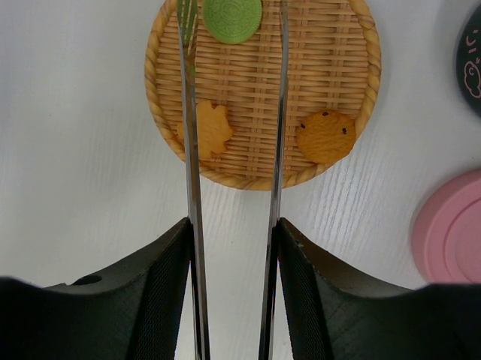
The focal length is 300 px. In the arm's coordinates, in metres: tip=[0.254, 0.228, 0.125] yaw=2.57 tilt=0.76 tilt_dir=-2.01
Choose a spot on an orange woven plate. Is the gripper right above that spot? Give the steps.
Orange woven plate: pixel (255, 180)
Spot straight below the gripper: (248, 193)
Offset right in the picture ≈ 0.006 m
Offset up in the picture ≈ 0.011 m
Picture right, in the arm's axes = (cos(yaw), sin(yaw)) = (cos(2.57), sin(2.57)) = (-0.841, 0.541)
Picture up, in the arm's axes = (-sin(yaw), cos(yaw)) = (-0.541, -0.841)
Move = offset right × picture right + offset up × picture up = 0.006 × (-0.841, 0.541) + 0.011 × (-0.541, -0.841) = (-0.011, -0.006) m
Target = tip + move = (0.254, 0.228) + (-0.011, -0.006) = (0.243, 0.222) m
Length of the move = √((-0.011)² + (-0.006)²) = 0.013 m
Lined up (within 0.02 m)? 0.013 < 0.02, so yes
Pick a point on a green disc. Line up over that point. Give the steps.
Green disc: pixel (233, 16)
Spot straight below the gripper: (248, 193)
Offset right in the picture ≈ -0.012 m
Offset up in the picture ≈ 0.134 m
Picture right, in the arm's axes = (cos(yaw), sin(yaw)) = (cos(2.57), sin(2.57)) = (-0.841, 0.541)
Picture up, in the arm's axes = (-sin(yaw), cos(yaw)) = (-0.541, -0.841)
Move = offset right × picture right + offset up × picture up = -0.012 × (-0.841, 0.541) + 0.134 × (-0.541, -0.841) = (-0.062, -0.119) m
Target = tip + move = (0.254, 0.228) + (-0.062, -0.119) = (0.192, 0.109) m
Length of the move = √((-0.062)² + (-0.119)²) = 0.134 m
Lined up to begin with (within 0.02 m)? 0.134 ≥ 0.02, so no
